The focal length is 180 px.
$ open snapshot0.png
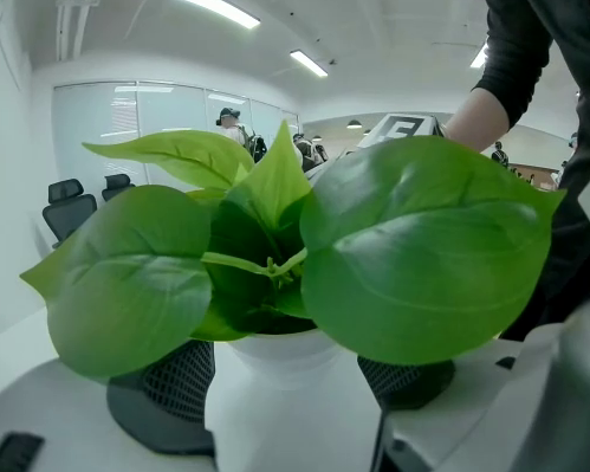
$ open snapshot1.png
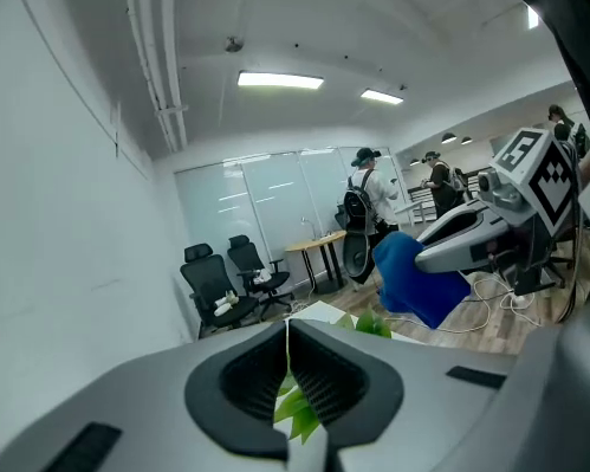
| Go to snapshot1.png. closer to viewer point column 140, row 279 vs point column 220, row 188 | Point column 140, row 279. |
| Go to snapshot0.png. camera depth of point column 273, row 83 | 3.39 m. |
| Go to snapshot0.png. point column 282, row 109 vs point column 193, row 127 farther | Point column 282, row 109. |
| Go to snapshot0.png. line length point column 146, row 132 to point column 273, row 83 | 3.14 m. |
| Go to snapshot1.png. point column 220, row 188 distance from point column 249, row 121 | 1.36 m. |
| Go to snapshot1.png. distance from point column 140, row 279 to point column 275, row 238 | 2.12 m. |
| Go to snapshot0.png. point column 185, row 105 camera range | 2.03 m. |
